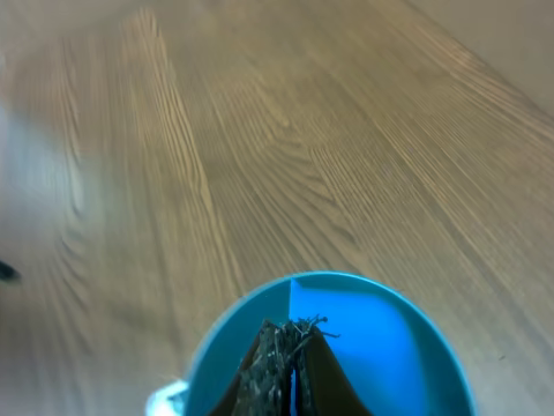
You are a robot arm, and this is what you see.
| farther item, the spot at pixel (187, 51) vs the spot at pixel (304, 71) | spot at pixel (187, 51) |
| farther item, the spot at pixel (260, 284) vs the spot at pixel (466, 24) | spot at pixel (466, 24) |
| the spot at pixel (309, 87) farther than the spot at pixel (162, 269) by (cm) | 9.9 |
